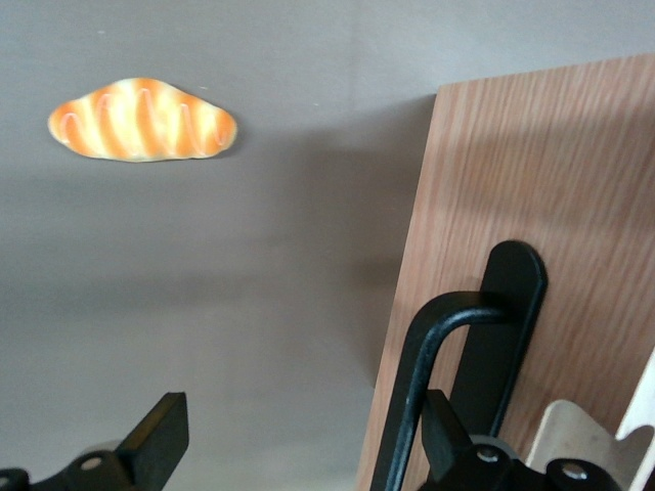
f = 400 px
(1) Teleop check — nudging the hand 6.5 centimetres forward, would it still be short of the striped bread roll? (Y/N)
Solution: Y
(2) Figure out the distance from the fingertips to the handle bar. I need it in cm. Tell me briefly.
Solution: About 4.6 centimetres straight-line.
(3) sideways and vertical correction to aim the gripper at the striped bread roll in cm? Tell me briefly.
Solution: Move the gripper 12.8 centimetres to the left and 12.7 centimetres up.
